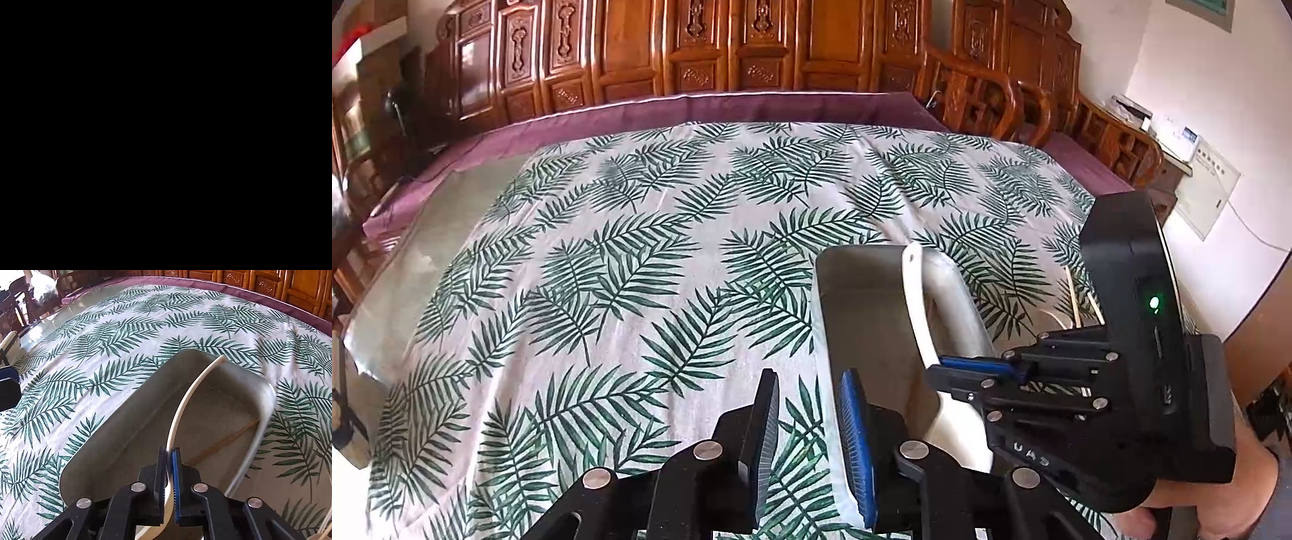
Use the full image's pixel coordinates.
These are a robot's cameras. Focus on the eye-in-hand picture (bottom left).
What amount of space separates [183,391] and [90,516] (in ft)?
0.620

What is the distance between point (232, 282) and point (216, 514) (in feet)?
4.113

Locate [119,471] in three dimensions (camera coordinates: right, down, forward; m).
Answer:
(-0.051, 0.071, 0.173)

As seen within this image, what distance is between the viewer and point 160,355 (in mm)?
283

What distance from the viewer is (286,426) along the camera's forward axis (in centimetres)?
18.5

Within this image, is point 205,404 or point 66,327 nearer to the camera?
point 205,404

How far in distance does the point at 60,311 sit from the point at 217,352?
2.224 feet

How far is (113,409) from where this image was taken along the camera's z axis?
225mm

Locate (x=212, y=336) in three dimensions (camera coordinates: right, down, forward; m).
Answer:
(0.089, -0.131, 0.307)

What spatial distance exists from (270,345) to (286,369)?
7.2 cm

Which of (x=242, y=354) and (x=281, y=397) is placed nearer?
(x=281, y=397)

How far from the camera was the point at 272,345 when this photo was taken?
0.935 feet

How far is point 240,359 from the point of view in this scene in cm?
26.3

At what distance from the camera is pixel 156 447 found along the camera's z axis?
0.614 feet

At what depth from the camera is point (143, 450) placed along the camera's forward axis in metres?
0.186

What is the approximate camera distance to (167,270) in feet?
3.456

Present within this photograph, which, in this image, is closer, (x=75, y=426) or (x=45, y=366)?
(x=75, y=426)
